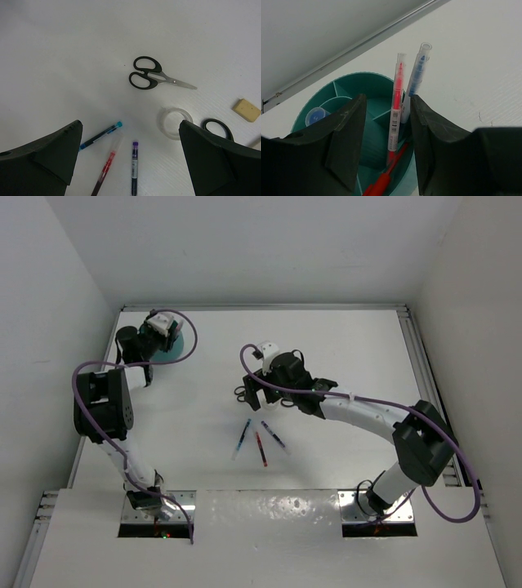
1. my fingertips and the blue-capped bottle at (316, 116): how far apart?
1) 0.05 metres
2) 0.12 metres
1) 0.05 metres
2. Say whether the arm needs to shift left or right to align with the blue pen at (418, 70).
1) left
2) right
2) right
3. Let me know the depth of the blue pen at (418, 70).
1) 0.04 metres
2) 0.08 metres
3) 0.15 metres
3) 0.15 metres
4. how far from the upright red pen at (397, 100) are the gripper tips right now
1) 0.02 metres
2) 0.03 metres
2) 0.03 metres
